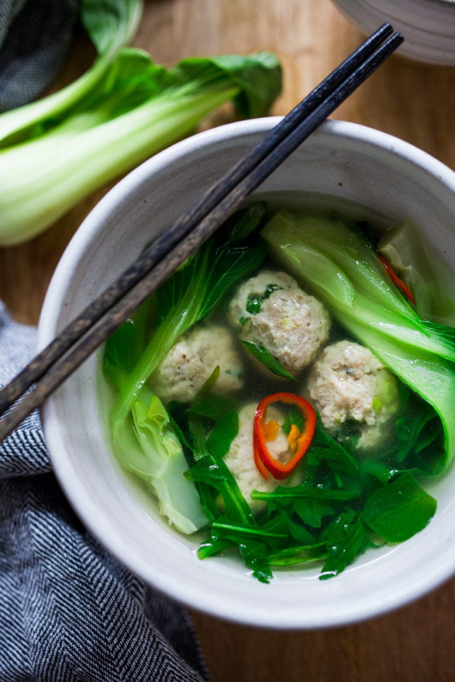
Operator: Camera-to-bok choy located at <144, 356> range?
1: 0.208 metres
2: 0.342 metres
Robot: 2: 0.342 metres
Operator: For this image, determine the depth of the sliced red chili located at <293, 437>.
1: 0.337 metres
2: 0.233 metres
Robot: 1: 0.337 metres
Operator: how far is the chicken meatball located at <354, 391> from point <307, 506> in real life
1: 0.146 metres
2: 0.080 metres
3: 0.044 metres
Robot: 3: 0.044 metres
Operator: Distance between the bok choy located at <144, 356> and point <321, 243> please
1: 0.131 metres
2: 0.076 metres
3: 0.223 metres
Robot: 2: 0.076 metres
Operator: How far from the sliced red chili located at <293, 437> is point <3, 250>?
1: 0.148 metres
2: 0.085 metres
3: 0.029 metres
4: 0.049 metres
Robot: 1: 0.148 metres
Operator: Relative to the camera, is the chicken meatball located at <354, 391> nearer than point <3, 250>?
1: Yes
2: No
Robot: 1: Yes
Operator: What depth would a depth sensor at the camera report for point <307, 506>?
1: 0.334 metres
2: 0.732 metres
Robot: 1: 0.334 metres
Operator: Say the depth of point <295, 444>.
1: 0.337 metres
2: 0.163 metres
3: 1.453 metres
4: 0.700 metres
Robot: 1: 0.337 metres
